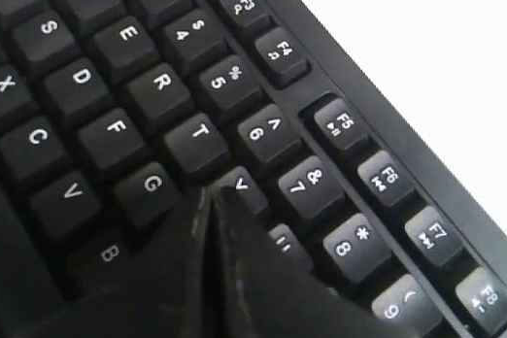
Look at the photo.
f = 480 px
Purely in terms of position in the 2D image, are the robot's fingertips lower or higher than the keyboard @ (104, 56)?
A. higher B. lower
B. lower
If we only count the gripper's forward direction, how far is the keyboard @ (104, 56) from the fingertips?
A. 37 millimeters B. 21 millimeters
A. 37 millimeters
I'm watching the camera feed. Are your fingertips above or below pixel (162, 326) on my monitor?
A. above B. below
A. above
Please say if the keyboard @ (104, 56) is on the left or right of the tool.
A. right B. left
B. left
